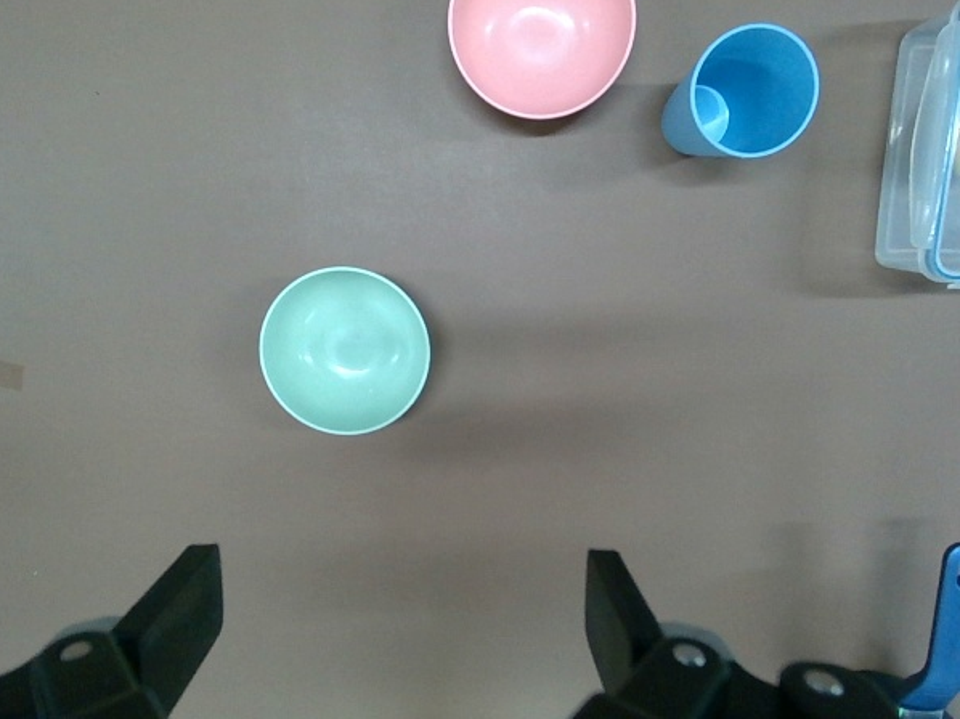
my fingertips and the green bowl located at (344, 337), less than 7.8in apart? no
